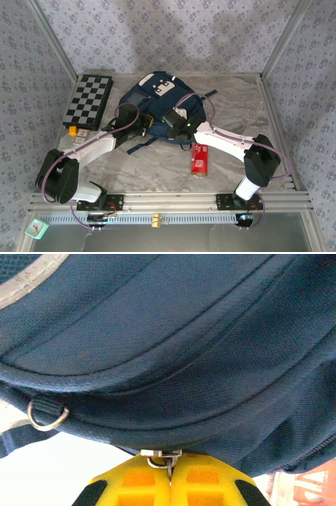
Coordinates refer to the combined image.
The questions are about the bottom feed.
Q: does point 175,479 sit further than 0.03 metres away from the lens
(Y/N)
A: Y
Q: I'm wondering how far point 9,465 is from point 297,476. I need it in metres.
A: 0.296
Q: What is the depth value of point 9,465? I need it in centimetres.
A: 22.4
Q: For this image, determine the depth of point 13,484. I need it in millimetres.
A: 221
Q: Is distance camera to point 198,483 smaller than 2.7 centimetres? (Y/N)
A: N
